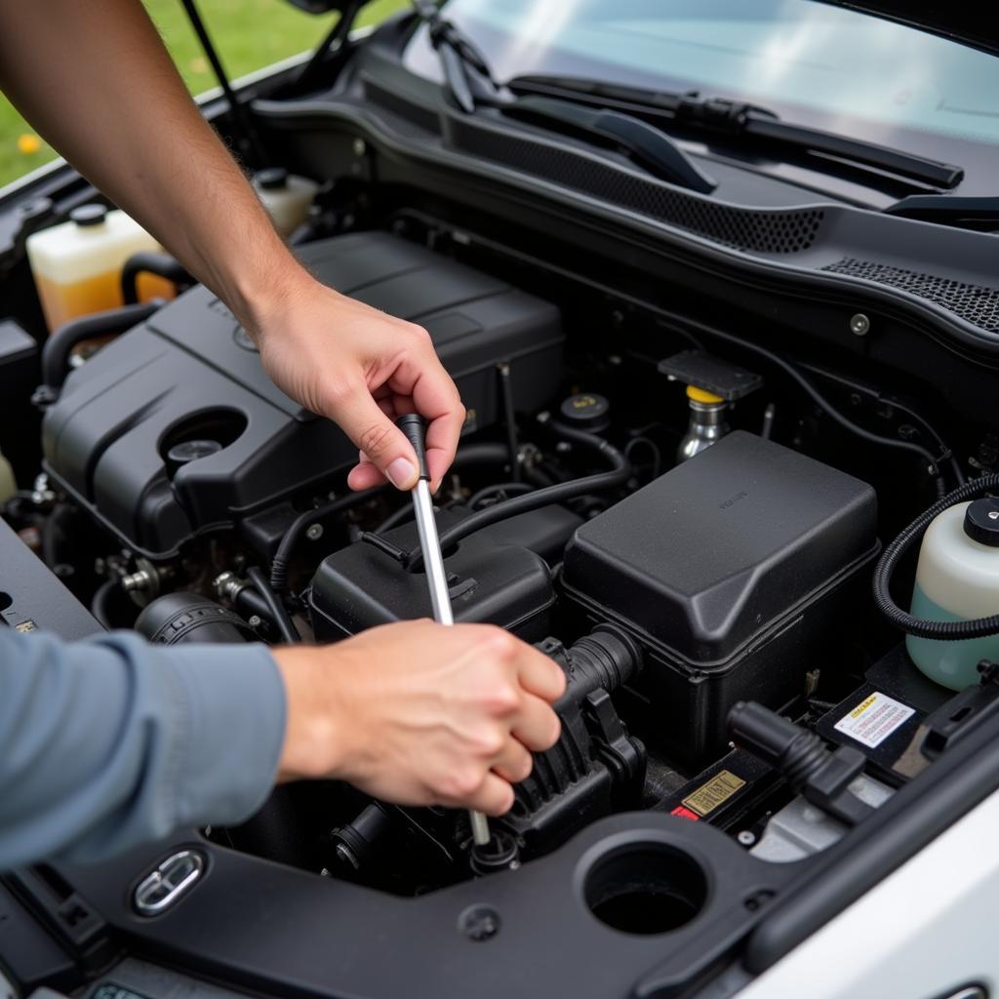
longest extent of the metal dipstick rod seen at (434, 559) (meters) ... 0.33
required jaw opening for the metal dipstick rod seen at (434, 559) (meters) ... 0.01
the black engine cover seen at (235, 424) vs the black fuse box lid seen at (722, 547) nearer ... black fuse box lid
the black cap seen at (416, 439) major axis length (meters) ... 0.06
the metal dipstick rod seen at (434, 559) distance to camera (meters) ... 1.29
